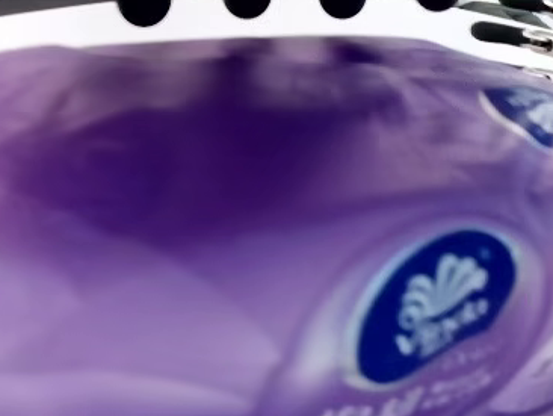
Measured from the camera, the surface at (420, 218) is 7 cm away.
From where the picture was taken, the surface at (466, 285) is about 7 cm away.
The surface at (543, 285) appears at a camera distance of 8 cm.
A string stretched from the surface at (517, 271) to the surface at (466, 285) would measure 1 cm.
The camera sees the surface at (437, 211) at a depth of 7 cm.
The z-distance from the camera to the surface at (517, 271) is 8 cm.
